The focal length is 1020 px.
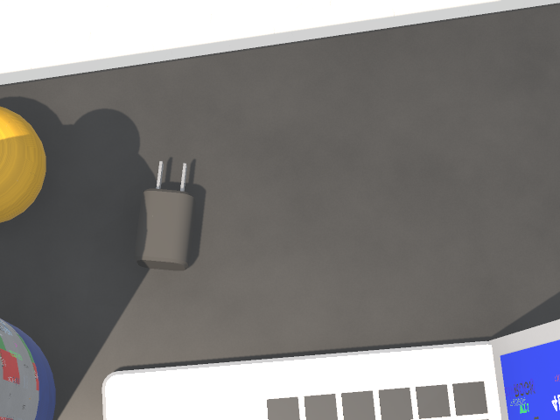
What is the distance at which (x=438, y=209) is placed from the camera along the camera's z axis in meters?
0.553

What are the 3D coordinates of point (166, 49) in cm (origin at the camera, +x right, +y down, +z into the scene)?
(-14.0, -19.9, 126.1)

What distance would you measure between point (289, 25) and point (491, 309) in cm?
79.0

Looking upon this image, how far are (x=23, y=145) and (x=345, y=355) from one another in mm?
194

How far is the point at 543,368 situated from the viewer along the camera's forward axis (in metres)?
0.471

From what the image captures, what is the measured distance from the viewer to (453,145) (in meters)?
0.562

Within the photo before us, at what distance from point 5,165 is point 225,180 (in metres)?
0.119

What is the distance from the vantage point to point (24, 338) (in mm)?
502

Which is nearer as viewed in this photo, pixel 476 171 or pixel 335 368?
pixel 335 368

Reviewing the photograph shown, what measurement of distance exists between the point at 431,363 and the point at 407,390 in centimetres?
1.9

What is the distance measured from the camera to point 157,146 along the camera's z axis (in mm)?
559

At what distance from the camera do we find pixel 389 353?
52.2 centimetres

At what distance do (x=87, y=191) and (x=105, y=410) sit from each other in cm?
11.9

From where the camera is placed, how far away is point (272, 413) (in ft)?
1.681

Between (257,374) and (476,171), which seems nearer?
(257,374)

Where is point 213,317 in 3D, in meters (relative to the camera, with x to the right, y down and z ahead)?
(-0.035, 0.057, 0.537)

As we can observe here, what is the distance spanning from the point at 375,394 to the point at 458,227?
0.337ft

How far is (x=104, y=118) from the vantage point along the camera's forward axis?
563 mm

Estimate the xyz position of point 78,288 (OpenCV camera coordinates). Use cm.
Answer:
(-10.7, 4.2, 53.9)

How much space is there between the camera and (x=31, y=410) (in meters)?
0.474
